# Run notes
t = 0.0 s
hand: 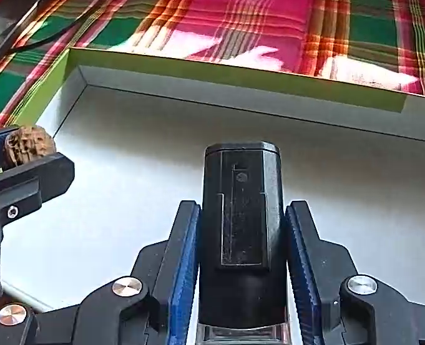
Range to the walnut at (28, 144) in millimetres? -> 150
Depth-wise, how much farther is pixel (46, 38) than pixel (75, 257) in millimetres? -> 106
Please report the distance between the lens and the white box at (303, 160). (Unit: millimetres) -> 198
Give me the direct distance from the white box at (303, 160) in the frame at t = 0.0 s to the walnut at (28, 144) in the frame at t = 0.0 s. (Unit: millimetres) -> 135
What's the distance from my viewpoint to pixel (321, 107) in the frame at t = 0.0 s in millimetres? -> 196
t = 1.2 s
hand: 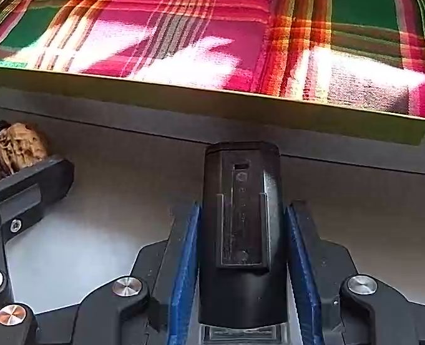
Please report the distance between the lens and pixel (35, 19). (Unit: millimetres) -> 209
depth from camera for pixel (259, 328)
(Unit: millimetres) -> 97
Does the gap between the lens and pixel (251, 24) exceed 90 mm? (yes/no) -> yes
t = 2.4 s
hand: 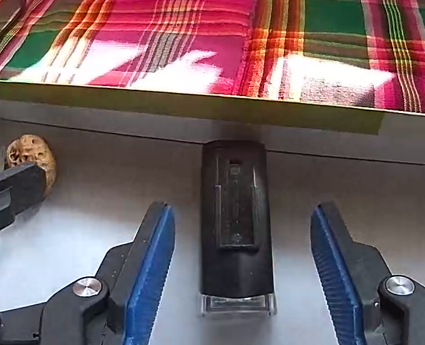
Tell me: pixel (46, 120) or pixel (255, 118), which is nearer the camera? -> pixel (255, 118)
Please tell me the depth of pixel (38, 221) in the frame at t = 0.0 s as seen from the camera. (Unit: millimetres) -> 202
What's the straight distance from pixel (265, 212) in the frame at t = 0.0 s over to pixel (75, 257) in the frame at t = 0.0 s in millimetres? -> 121
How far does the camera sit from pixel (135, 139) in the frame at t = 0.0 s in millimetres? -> 221
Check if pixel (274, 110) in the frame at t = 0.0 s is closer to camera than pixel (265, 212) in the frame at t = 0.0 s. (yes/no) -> no
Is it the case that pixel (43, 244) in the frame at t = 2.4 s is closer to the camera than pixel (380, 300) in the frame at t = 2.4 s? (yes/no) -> no
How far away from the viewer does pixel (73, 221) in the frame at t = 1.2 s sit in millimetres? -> 144
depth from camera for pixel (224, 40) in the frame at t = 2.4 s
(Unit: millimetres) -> 208
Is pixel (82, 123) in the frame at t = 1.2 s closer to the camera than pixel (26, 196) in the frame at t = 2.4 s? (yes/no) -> no
